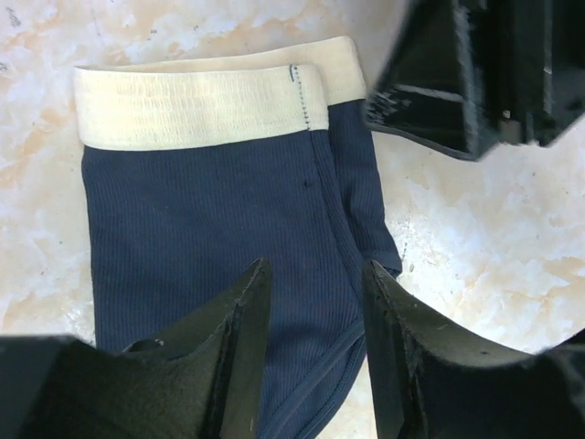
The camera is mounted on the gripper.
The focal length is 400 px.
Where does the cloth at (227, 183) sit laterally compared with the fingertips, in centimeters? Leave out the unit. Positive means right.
-4.6
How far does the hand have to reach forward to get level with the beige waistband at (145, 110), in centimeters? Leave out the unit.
8.9
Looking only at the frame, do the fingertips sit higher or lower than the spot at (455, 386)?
higher
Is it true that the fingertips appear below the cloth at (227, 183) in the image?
yes
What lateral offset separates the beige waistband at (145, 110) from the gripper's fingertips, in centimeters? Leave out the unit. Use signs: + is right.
-8.6
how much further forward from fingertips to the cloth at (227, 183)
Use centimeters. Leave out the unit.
6.5
